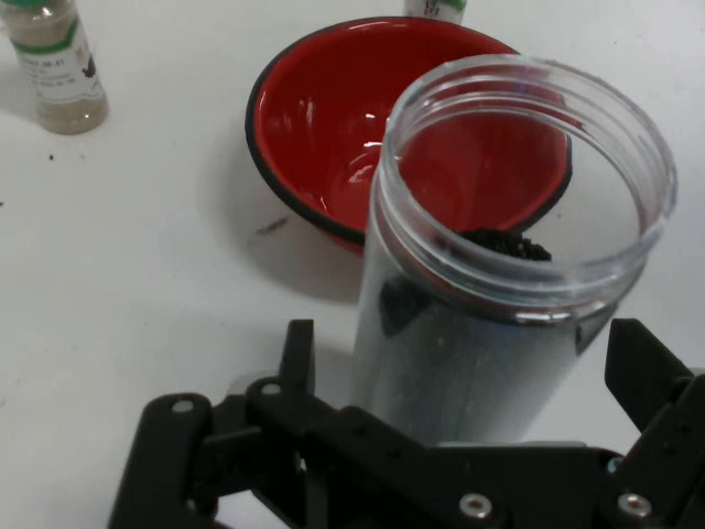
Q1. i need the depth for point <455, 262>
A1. Approximately 133 millimetres.

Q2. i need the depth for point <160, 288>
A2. Approximately 324 millimetres.

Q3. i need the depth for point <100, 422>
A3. Approximately 285 millimetres.

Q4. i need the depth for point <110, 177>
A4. Approximately 362 millimetres.

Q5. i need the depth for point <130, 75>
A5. Approximately 409 millimetres.

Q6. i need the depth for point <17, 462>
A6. Approximately 273 millimetres.

